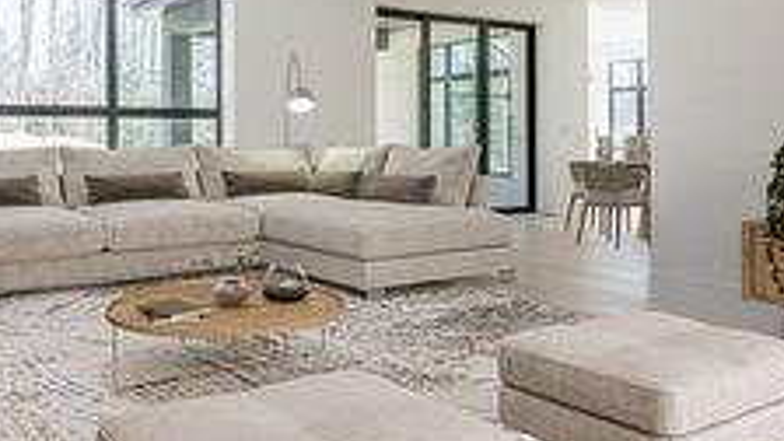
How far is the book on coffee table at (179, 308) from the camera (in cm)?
326.2
